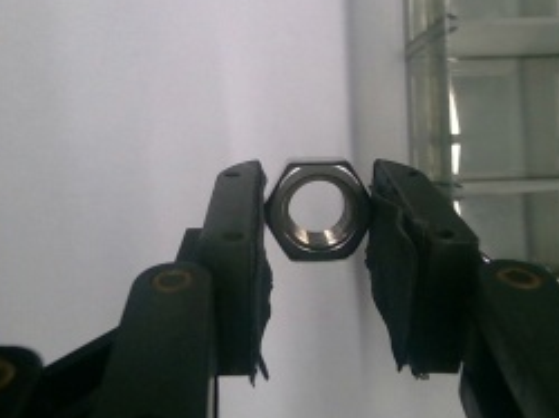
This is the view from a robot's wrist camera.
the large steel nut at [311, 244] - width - 1.9 cm
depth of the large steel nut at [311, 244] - 8.6 cm
